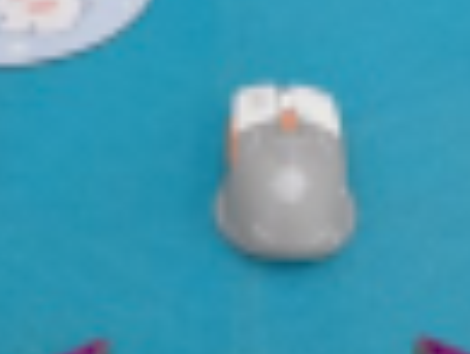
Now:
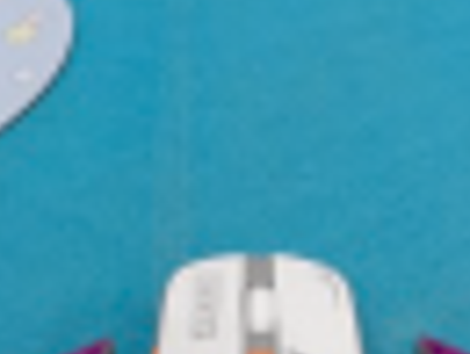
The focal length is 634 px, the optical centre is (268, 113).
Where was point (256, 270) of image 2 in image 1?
[283, 89]
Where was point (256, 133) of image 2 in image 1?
[277, 38]
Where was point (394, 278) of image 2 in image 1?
[359, 109]
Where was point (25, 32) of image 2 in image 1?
out of view
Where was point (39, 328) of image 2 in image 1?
[155, 131]
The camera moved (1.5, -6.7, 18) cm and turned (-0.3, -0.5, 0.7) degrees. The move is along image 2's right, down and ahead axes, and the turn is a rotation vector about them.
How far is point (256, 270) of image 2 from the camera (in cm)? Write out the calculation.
In image 1: (283, 89)
Lens distortion: small
Corrected for the turn = (283, 89) rotated by (0.3, 0.5, -0.7) degrees = (288, 85)
Shift in y = 85 - 270 = -185 px
Pixels from centre = 85 - 113 = -28 px
Depth = (focal length * move down - pixels from centre * move ahead) / shift = (634 * (-6.7) - (-28) * 18) / (-185) = (-4247.8 - (-504)) / (-185) = -3743.8 / (-185) = 20.2 cm
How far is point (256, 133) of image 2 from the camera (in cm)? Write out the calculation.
In image 1: (277, 38)
Lens distortion: small
Corrected for the turn = (277, 38) rotated by (0.3, 0.5, -0.7) degrees = (282, 34)
Shift in y = 34 - 133 = -99 px
Pixels from centre = 34 - 113 = -79 px
Depth = (focal length * move down - pixels from centre * move ahead) / shift = (634 * (-6.7) - (-79) * 18) / (-99) = (-4247.8 - (-1422)) / (-99) = -2825.8 / (-99) = 28.5 cm
